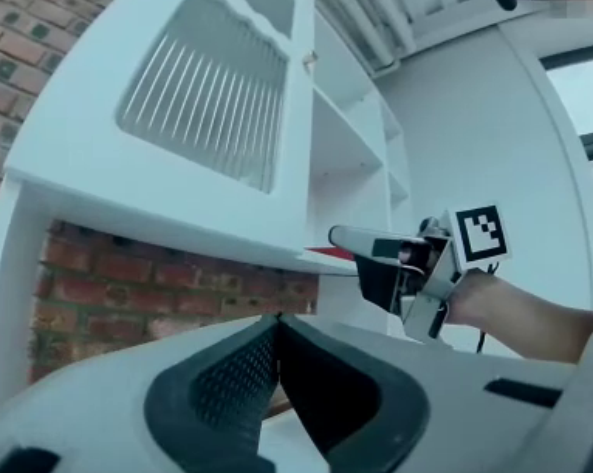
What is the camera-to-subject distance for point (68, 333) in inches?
11.82

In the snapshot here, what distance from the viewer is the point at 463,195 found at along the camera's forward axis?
102.5 centimetres

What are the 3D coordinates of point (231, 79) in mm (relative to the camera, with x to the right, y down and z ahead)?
(-73, -182, 226)

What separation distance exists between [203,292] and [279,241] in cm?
35.0

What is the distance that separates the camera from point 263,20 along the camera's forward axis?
26.3 centimetres

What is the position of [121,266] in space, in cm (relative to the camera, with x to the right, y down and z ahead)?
(-33.2, 6.9, 38.2)

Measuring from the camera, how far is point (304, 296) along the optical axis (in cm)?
81.3

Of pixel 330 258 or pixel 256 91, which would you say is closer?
pixel 256 91

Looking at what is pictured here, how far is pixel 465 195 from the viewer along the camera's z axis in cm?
102.0

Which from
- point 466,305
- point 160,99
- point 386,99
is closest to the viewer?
point 160,99

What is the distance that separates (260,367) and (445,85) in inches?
65.34

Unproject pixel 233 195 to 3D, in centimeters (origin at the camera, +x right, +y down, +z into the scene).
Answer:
(-6.1, -3.9, 21.7)

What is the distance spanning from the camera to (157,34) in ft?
0.479

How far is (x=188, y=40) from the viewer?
0.589ft

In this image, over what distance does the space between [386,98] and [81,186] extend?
1.713m

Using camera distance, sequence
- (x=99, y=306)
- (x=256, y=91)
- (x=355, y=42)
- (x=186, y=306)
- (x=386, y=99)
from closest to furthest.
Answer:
1. (x=256, y=91)
2. (x=99, y=306)
3. (x=186, y=306)
4. (x=355, y=42)
5. (x=386, y=99)

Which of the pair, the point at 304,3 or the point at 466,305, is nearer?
the point at 466,305

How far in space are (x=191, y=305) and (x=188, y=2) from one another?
1.815 ft

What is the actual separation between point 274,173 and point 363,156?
1.447ft

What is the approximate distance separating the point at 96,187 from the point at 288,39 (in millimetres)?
375

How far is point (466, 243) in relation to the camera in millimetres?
211

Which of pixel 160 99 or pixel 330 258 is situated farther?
pixel 330 258

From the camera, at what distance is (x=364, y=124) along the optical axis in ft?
2.392
